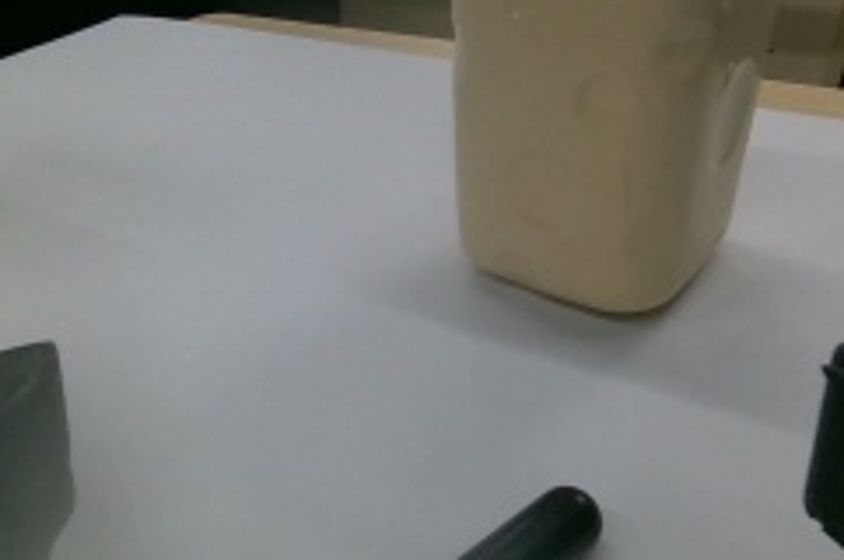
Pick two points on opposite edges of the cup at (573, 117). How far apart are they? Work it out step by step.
Physical size ≈ 9.4 cm
Edge pixels: (457, 117), (751, 117)
Size in pixels = 751 - 457 = 294 px
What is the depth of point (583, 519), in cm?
17.7
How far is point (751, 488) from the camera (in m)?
0.195
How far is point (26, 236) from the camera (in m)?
0.348
